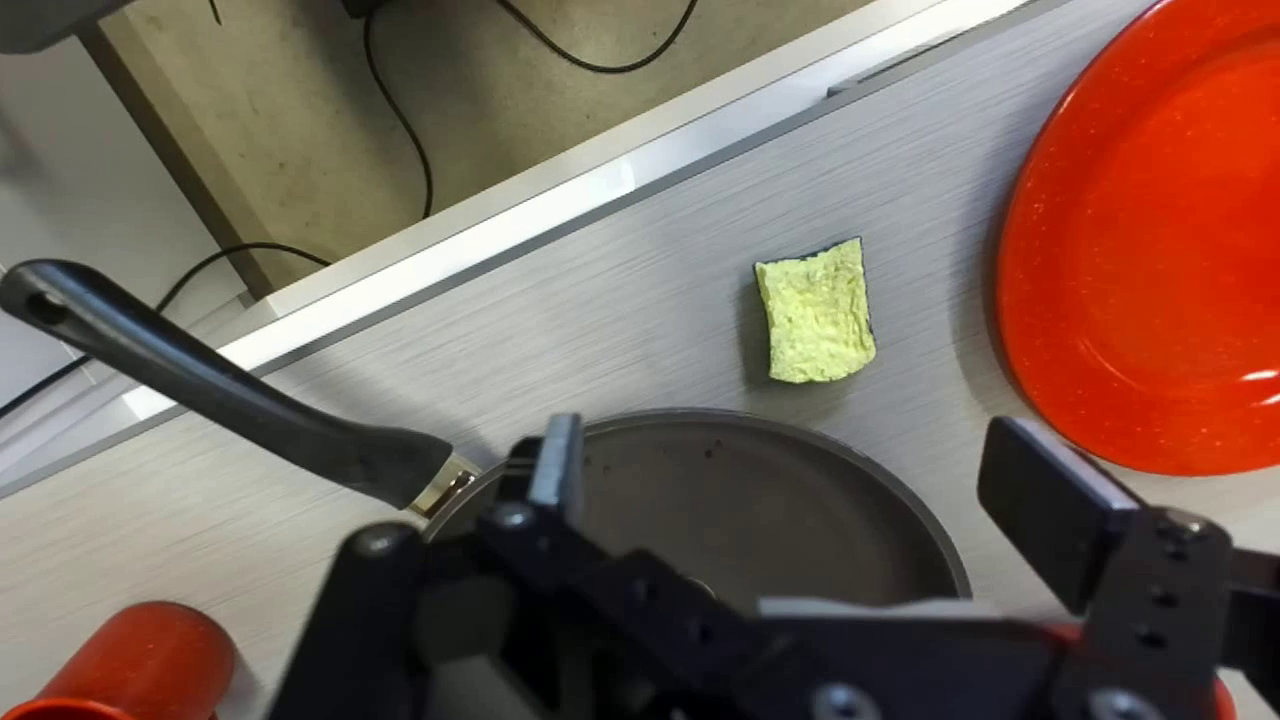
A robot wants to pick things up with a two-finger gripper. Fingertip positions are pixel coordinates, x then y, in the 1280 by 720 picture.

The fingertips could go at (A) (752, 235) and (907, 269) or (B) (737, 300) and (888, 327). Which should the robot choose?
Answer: B

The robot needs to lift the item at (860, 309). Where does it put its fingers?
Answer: [[743, 326], [887, 293]]

